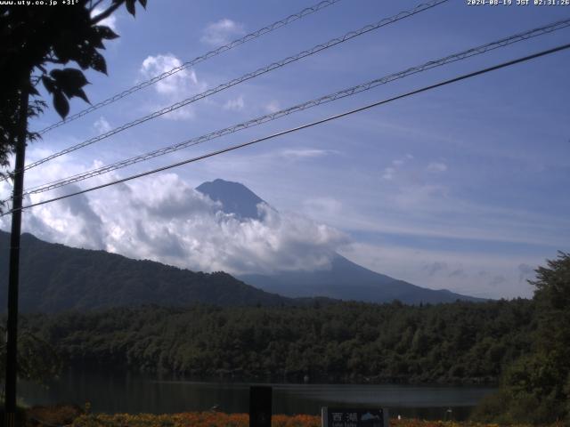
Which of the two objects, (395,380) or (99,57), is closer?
(99,57)

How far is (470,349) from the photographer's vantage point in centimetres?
6762

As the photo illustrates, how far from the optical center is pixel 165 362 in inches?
3140

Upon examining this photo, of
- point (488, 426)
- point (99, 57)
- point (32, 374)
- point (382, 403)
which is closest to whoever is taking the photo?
point (99, 57)

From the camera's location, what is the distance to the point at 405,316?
78.7 m

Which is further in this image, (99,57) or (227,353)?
(227,353)

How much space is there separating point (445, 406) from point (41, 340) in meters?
22.6

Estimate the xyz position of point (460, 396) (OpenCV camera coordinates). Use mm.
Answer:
(11171, 11623, 46375)

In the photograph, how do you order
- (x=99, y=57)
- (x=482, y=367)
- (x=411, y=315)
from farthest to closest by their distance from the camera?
(x=411, y=315), (x=482, y=367), (x=99, y=57)

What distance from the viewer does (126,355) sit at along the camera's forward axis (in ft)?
261

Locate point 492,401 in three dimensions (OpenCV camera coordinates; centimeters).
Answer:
(865, 787, 3052)

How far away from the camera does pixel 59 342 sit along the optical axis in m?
74.1

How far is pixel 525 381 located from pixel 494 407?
2.09m

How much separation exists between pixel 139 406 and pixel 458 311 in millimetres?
47594

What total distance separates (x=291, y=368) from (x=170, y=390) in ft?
82.4

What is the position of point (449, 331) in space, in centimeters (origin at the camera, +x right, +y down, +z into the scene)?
(1602, 1150, 7119)

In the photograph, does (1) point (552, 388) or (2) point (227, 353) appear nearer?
(1) point (552, 388)

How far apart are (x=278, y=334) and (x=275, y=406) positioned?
146 feet

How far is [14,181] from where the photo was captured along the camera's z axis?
17672mm

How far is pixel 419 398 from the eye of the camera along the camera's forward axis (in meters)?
42.3

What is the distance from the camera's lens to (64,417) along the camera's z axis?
1866cm

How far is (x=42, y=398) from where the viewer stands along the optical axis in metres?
40.6

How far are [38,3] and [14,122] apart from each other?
5.45 ft
